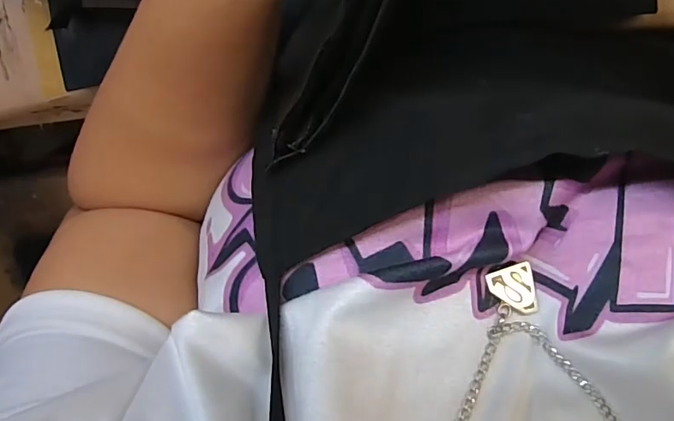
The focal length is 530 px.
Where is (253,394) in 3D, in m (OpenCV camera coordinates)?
(-0.029, 0.061, 0.168)

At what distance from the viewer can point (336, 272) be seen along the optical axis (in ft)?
0.59

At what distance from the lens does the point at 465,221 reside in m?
0.18

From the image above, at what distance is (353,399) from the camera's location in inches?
6.16

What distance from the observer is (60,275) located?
0.21 m

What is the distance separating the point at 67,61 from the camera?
0.34m

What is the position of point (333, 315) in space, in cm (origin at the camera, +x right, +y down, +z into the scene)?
(-0.1, 3.3, 16.2)

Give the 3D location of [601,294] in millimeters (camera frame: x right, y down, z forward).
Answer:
(90, 31, 166)

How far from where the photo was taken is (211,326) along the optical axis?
17.1 centimetres

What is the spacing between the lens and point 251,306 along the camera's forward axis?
18.6cm

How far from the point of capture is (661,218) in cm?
16.2

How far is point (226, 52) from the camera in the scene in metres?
0.21
